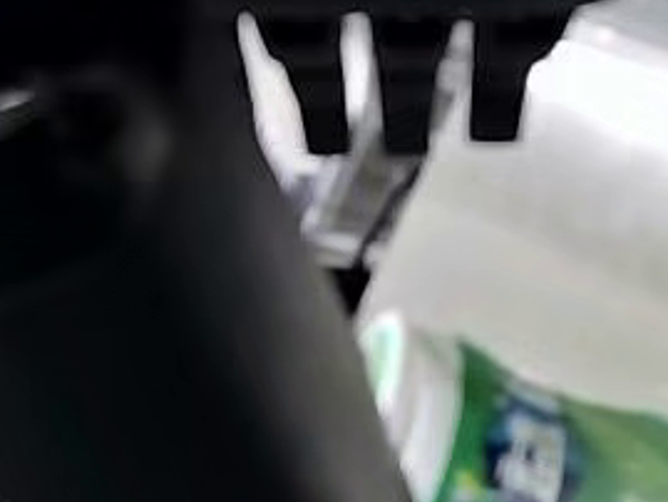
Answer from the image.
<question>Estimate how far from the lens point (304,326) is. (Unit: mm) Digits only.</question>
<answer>64</answer>
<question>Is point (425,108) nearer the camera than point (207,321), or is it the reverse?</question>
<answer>point (207,321)</answer>
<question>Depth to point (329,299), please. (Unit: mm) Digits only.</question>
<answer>70</answer>
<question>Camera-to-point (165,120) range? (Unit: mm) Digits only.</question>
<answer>53</answer>
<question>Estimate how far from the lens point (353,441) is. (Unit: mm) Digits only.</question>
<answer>70</answer>
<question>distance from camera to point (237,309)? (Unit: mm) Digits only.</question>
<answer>58</answer>
